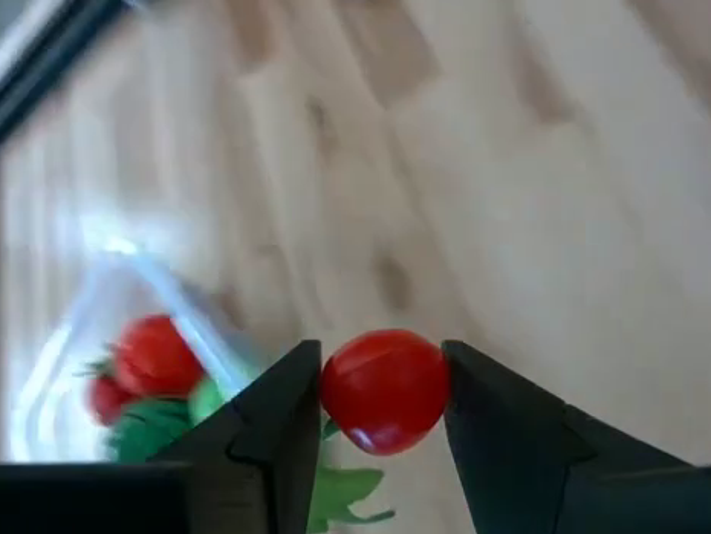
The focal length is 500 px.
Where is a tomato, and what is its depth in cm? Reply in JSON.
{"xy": [387, 372], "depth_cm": 9.1}
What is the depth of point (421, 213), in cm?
26.5
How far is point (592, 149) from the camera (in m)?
0.22
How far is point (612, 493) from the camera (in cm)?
5.0
